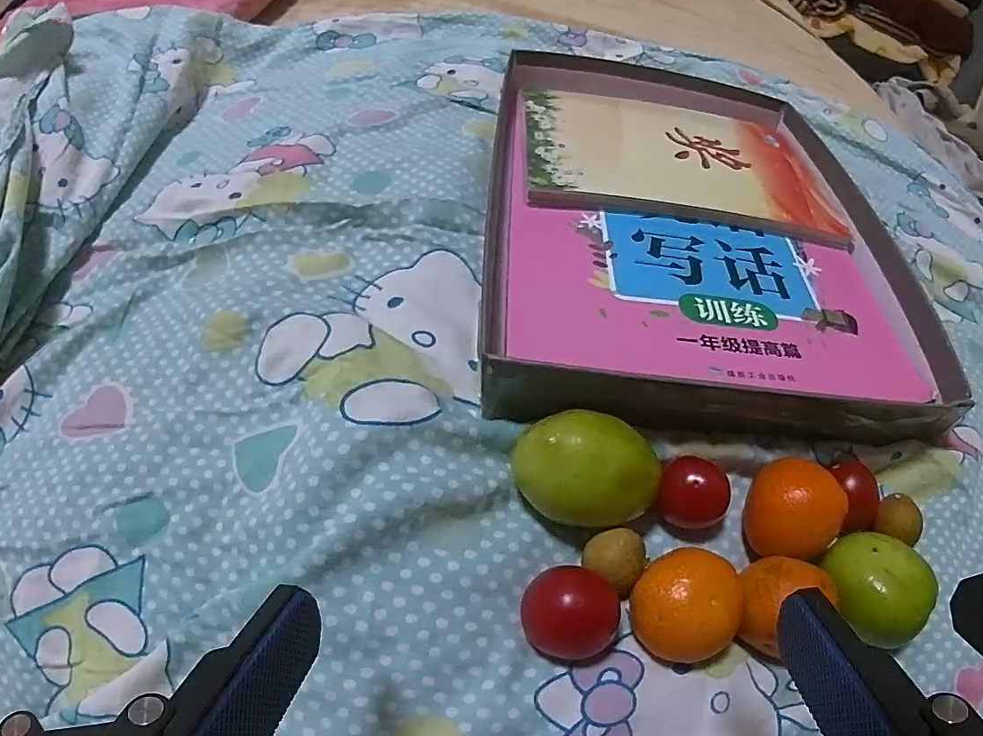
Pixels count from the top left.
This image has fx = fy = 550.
Would you mind estimating how wide the glossy green fruit seen at (582, 469) is? Measure in millimetres. No need to be exact. Answer in JSON.
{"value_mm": 50}

Camera distance of the cat-print sheet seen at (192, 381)? Measure in millimetres. No need to be exact. Answer in JSON.
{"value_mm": 186}

Given the orange seen at (686, 601) and the box, return the one farther from the camera. Answer in JSON.
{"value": "box"}

